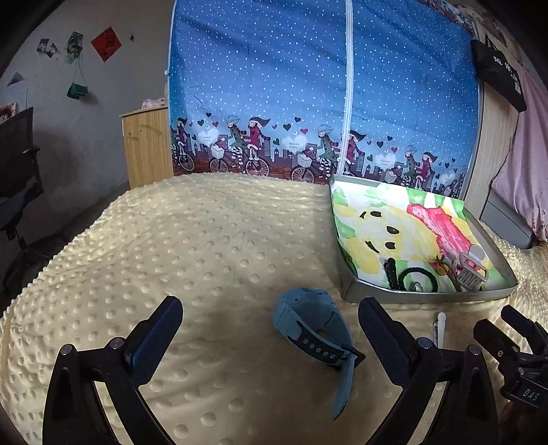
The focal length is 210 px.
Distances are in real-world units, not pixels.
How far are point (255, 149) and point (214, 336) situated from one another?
0.779 metres

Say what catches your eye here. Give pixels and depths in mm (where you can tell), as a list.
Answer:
- blue watch (317, 334)
- dimpled blanket (206, 246): 236 mm

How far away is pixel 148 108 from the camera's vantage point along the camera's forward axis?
90.5 cm

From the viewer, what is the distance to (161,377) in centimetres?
11.2

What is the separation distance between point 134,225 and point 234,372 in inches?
10.53

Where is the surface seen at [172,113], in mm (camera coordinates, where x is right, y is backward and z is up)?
(-457, -772, 581)

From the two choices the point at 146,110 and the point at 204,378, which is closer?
the point at 204,378

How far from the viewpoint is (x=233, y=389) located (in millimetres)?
115

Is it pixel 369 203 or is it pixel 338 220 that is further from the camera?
pixel 369 203

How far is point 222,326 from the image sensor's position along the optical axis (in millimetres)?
159

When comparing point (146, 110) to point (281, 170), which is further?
point (146, 110)

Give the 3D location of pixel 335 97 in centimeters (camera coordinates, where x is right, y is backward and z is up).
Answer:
(24.4, -64.3, 53.6)

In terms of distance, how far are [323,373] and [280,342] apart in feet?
0.137

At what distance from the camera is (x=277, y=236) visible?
0.272 m

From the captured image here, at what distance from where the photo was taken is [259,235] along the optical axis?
0.267 meters

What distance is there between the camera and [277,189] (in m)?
0.382

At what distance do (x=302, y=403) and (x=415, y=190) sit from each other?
1.370 feet

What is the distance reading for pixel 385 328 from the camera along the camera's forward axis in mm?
76
